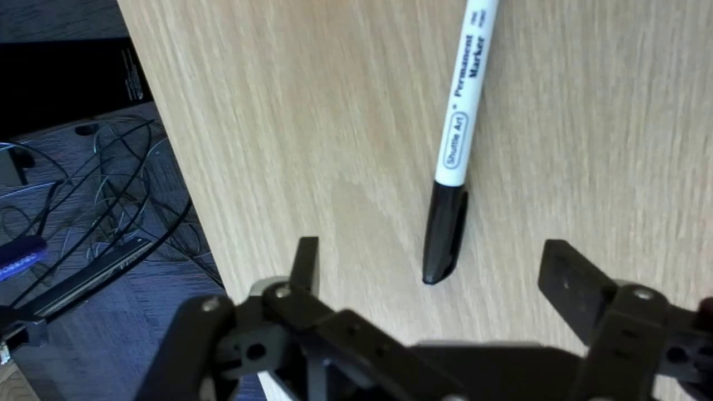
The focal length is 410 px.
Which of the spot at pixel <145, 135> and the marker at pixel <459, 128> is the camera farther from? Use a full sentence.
Of the pair the spot at pixel <145, 135> and the marker at pixel <459, 128>, the one farther out is the spot at pixel <145, 135>.

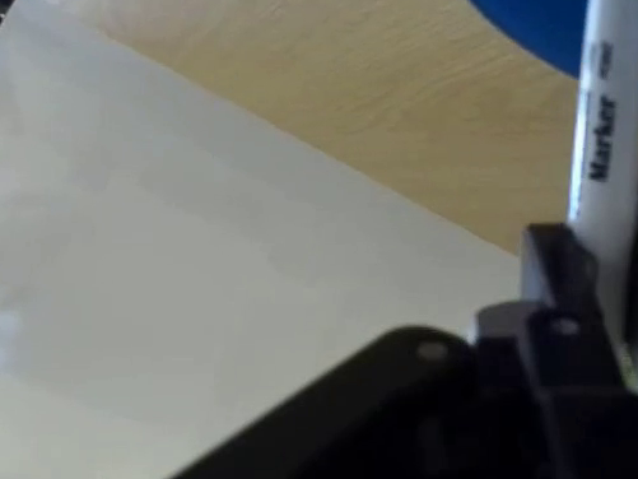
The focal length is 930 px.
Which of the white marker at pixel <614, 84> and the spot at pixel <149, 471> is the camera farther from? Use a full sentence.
Of the pair the white marker at pixel <614, 84> and the spot at pixel <149, 471>, the one farther out is the spot at pixel <149, 471>.

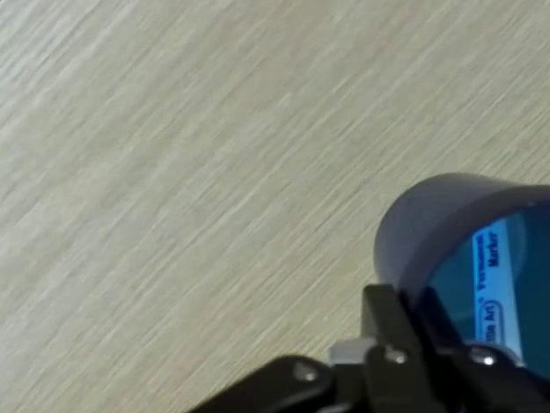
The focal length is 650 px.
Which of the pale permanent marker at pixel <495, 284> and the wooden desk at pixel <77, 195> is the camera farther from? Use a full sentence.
Of the pair the pale permanent marker at pixel <495, 284> and the wooden desk at pixel <77, 195>, the one farther out is the wooden desk.

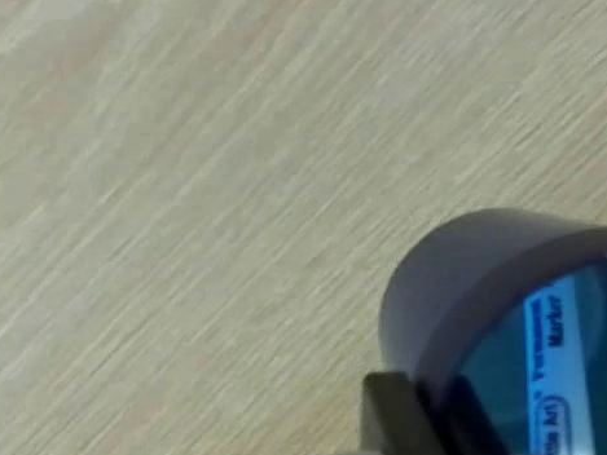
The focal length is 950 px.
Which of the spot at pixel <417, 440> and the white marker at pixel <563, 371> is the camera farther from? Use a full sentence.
Of the pair the spot at pixel <417, 440> and the white marker at pixel <563, 371>, the one farther out is the white marker at pixel <563, 371>.

